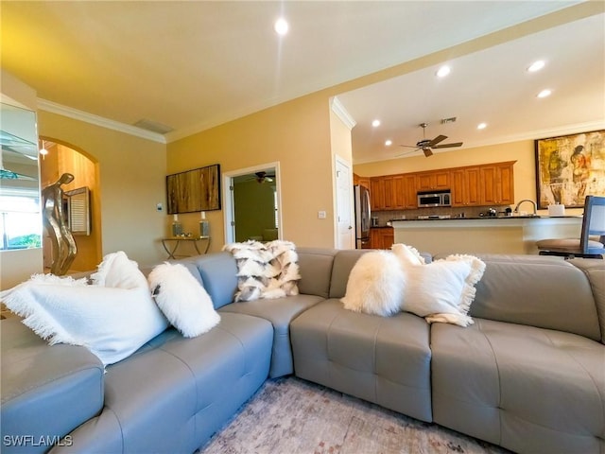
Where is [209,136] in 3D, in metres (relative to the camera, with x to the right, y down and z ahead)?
(-1.79, -1.74, 4.68)

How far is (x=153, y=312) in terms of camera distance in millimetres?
1285

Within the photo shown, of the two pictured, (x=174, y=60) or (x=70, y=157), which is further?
(x=70, y=157)

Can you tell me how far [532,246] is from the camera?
3.15 metres

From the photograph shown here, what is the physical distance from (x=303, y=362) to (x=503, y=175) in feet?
20.5

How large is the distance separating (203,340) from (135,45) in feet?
10.5

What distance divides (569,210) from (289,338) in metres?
6.67

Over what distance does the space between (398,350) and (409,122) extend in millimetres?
4390

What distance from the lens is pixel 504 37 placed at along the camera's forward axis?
98.3 inches

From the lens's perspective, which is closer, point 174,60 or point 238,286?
point 238,286

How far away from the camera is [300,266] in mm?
2219

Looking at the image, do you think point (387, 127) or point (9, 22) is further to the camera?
point (387, 127)

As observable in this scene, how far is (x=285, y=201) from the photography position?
389 centimetres

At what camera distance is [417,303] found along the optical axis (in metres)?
1.52

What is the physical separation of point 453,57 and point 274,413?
371cm

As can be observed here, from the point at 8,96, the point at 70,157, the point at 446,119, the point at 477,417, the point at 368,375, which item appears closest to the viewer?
the point at 477,417

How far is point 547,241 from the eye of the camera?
119 inches

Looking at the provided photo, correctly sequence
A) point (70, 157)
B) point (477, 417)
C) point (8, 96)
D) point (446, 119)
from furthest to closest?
point (70, 157) > point (446, 119) > point (8, 96) > point (477, 417)

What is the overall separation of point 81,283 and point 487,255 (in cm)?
240

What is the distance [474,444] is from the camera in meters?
1.14

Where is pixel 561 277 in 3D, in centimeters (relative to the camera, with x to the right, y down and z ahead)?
(145, 28, 136)

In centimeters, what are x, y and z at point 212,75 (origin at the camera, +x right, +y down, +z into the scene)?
(-120, -201, 323)

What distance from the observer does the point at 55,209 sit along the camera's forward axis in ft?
9.03
